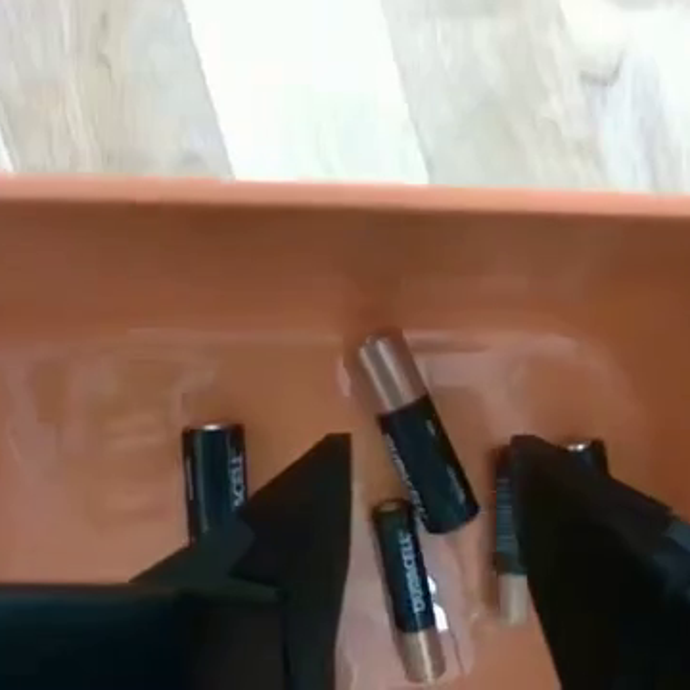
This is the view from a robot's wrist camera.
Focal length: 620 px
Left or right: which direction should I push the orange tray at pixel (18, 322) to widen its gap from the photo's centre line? left
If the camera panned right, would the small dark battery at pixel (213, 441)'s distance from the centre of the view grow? yes
